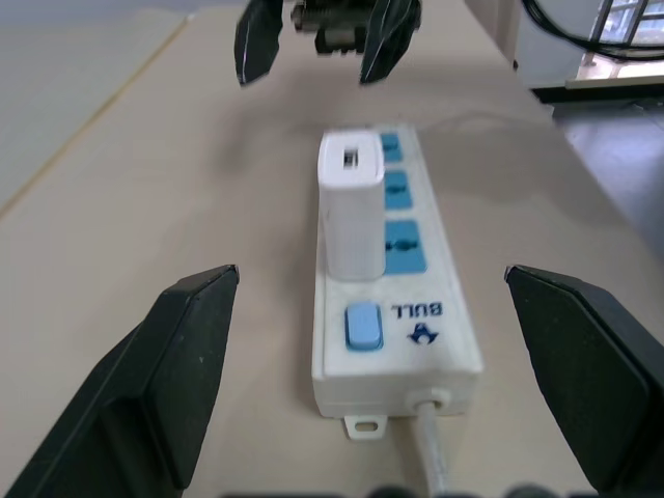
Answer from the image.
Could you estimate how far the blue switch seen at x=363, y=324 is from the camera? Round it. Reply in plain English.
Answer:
From the lens, the blue switch seen at x=363, y=324 is about 0.14 m away.
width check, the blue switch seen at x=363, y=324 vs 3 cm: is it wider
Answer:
no
